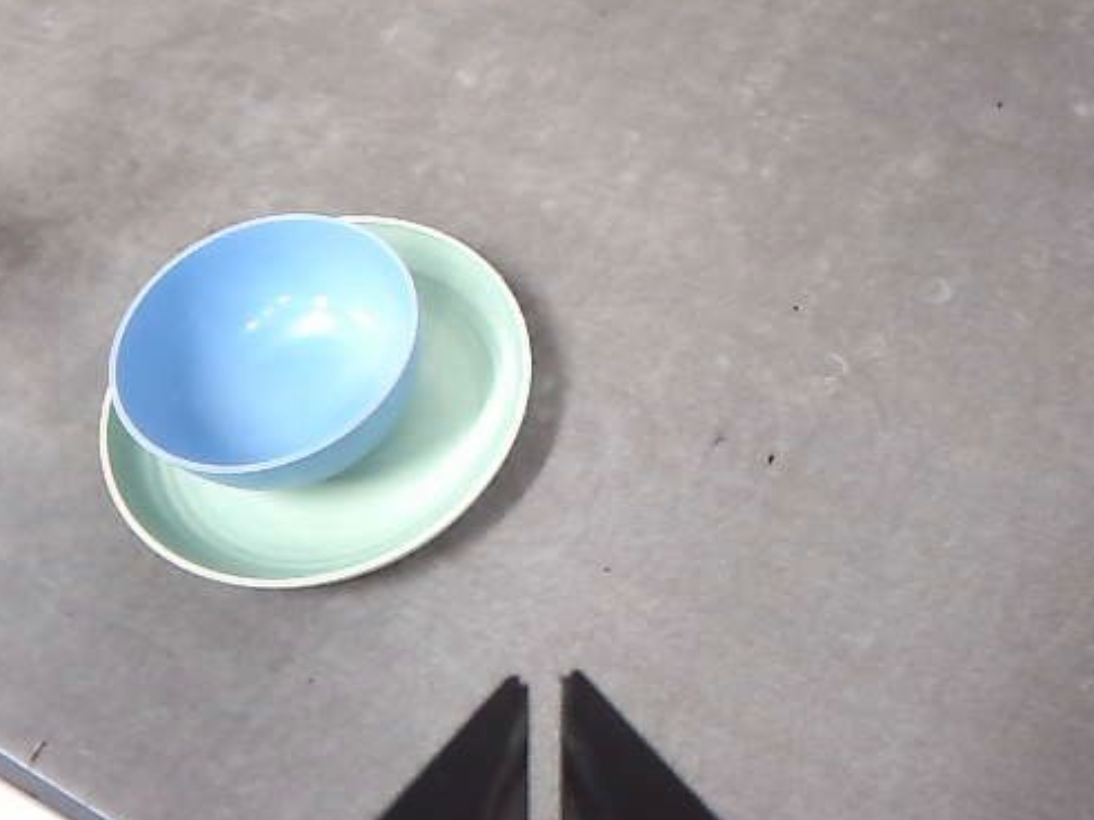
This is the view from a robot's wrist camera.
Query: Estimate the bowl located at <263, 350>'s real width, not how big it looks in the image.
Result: 13.3 centimetres
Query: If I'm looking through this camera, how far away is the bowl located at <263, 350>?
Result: 47.5 centimetres
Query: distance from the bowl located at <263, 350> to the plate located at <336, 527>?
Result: 10.0 centimetres
